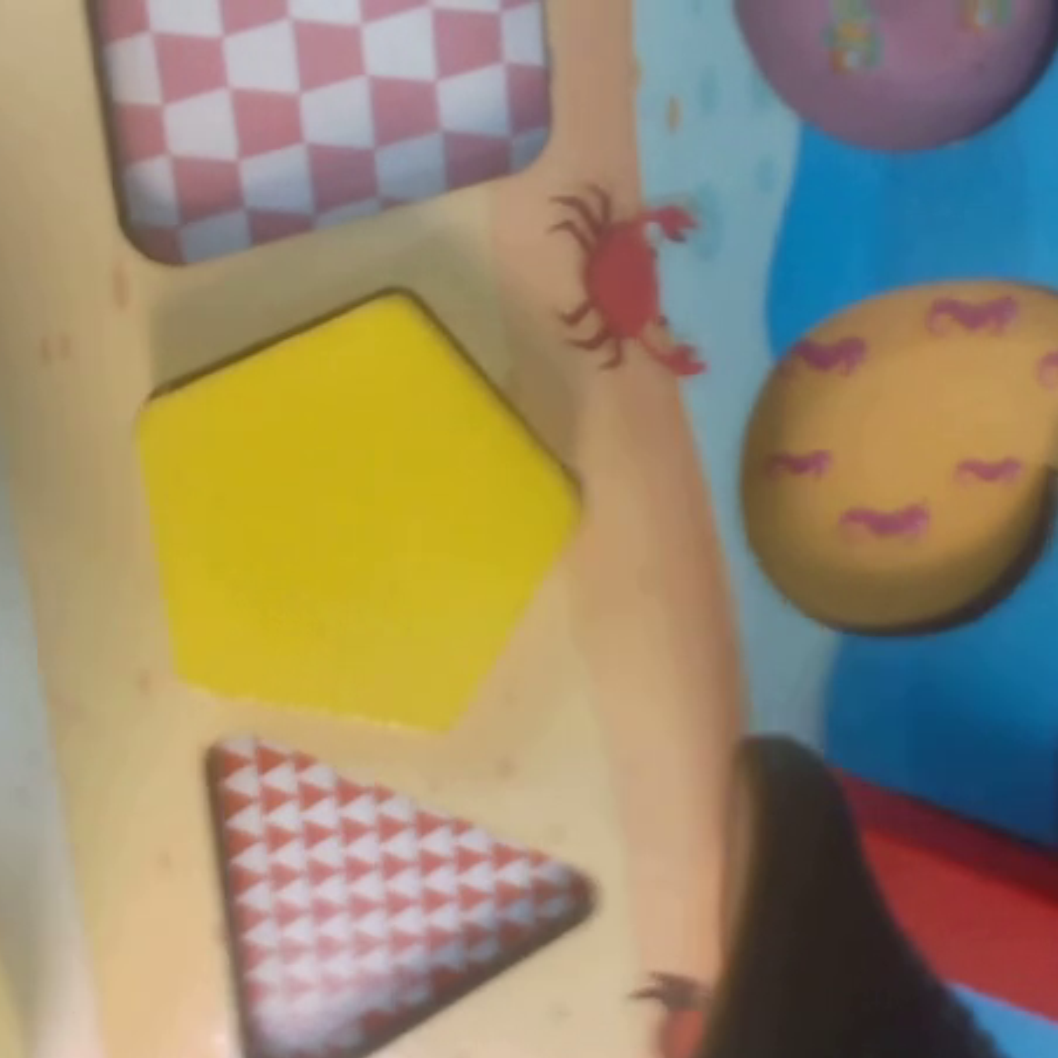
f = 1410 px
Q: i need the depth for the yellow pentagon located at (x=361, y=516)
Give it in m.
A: ~0.114 meters
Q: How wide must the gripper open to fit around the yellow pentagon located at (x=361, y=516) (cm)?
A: ~3.4 centimeters
